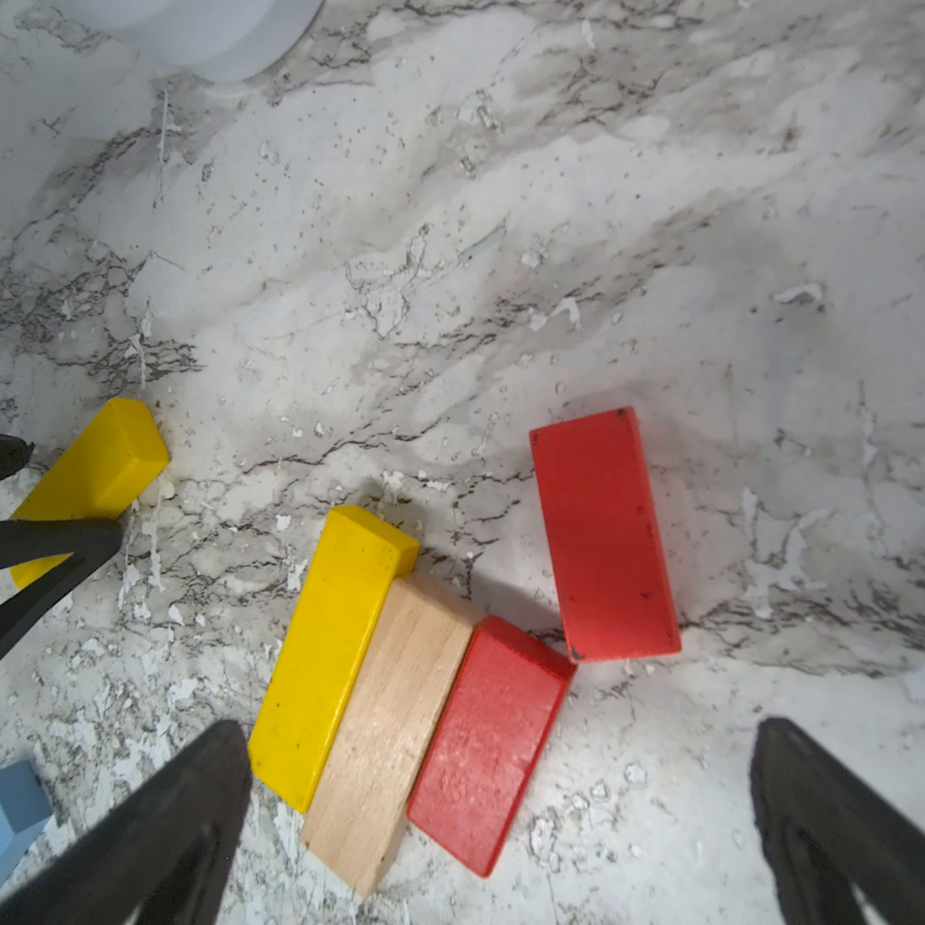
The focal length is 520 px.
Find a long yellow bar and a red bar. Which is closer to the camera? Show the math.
Long yellow bar: pixel (367, 553), depth: about 16.5 cm
Red bar: pixel (618, 611), depth: about 13.7 cm
Depths: 13.7 < 16.5
Answer: red bar
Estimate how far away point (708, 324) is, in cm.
14.4
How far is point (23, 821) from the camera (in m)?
0.23
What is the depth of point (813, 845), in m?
0.08
